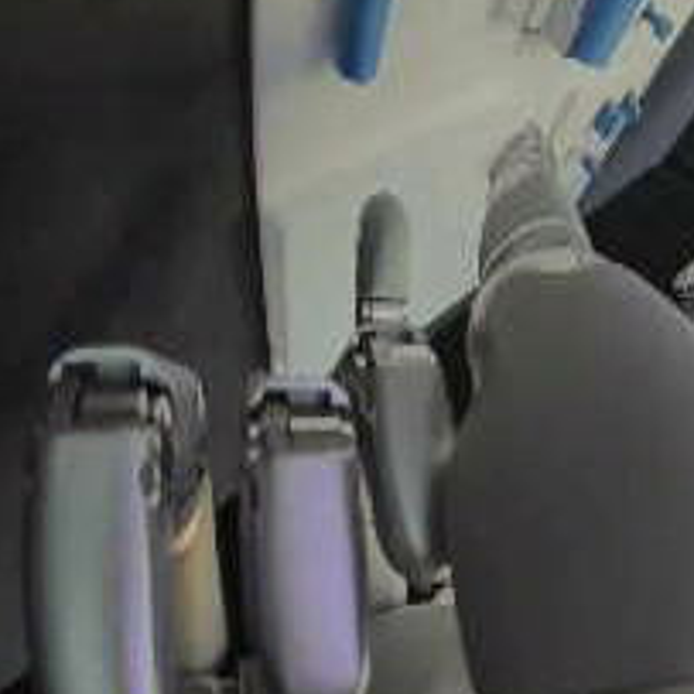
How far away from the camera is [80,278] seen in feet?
0.483

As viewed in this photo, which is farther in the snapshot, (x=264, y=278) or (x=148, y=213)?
(x=264, y=278)

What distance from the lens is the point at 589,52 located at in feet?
0.589

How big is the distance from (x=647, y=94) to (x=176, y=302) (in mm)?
451

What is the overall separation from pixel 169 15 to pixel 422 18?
9.2 cm

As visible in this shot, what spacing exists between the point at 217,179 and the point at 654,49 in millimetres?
349

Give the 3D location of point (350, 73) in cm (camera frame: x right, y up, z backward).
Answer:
(-0.1, 6.7, -13.4)

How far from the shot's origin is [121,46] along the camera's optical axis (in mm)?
104

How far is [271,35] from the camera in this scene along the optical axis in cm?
12.5

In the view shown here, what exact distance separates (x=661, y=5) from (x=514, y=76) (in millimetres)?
143

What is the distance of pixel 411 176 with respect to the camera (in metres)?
0.228

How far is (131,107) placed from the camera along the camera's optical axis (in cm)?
11.8

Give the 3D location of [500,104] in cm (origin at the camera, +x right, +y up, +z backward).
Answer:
(7.9, 10.7, -22.5)

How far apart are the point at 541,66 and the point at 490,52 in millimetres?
53

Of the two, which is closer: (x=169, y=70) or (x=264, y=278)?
(x=169, y=70)

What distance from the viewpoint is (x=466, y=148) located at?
0.238m

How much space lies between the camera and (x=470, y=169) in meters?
0.259

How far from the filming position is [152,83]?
0.383 feet

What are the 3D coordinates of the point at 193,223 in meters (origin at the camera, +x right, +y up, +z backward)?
(-0.057, 0.035, -0.165)
